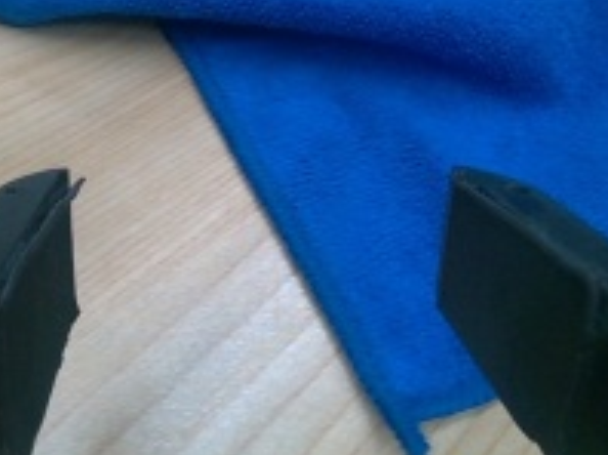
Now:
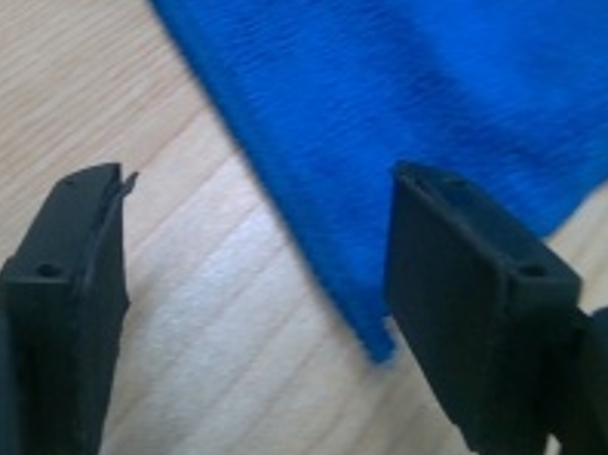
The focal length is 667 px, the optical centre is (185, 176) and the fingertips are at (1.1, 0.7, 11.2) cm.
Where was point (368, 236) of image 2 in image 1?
[406, 352]
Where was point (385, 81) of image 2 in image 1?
[420, 220]
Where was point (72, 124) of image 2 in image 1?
[159, 241]
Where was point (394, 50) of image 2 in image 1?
[428, 195]
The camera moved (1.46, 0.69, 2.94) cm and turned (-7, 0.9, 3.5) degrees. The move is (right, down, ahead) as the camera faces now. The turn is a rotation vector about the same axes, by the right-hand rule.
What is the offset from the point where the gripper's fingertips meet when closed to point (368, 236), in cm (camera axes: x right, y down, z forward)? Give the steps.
Same point in image 1: (406, 352)
Lens distortion: small
With the camera's turn undone = (406, 352) rotated by (7, -0.9, -3.5) degrees = (397, 254)
Shift in x = 397 − 368 = 29 px
Pixels from centre = 397 − 185 = 212 px
Depth = (focal length × move right − pixels from centre × move ahead) / shift = (667 × 1.46 − 212 × 2.94) / 29 = (973.82 − 623.28) / 29 = 350.54 / 29 = 12.1 cm
Right of the camera = (x − centre x) × depth / focal length = (368 − 185) × 12.1 / 667 = 3.3 cm
Down from the camera = (y − centre y) × depth / focal length = (236 − 176) × 12.1 / 667 = 1.1 cm
Offset = (right, down, depth) − fingertips = (3.3, 1.1, 12.1) − (1.1, 0.7, 11.2) = (2.2, 0.4, 0.9) cm
Is that point where the fingertips would close? maybe
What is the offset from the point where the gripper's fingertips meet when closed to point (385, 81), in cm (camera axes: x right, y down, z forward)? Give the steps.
Same point in image 1: (420, 220)
Lens distortion: small
With the camera's turn undone = (420, 220) rotated by (7, -0.9, -3.5) degrees = (408, 124)
Shift in y = 124 − 81 = 43 px
Pixels from centre = 124 − 176 = -52 px
Depth = (focal length × move down − pixels from centre × move ahead) / shift = (667 × 0.69 − (-52) × 2.94) / 43 = (460.23 − (-152.88)) / 43 = 613.11 / 43 = 14.3 cm
Right of the camera = (x − centre x) × depth / focal length = (385 − 185) × 14.3 / 667 = 4.3 cm
Down from the camera = (y − centre y) × depth / focal length = (81 − 176) × 14.3 / 667 = -2.0 cm
Offset = (right, down, depth) − fingertips = (4.3, -2.0, 14.3) − (1.1, 0.7, 11.2) = (3.2, -2.7, 3.1) cm
Is that point where the fingertips would close? no
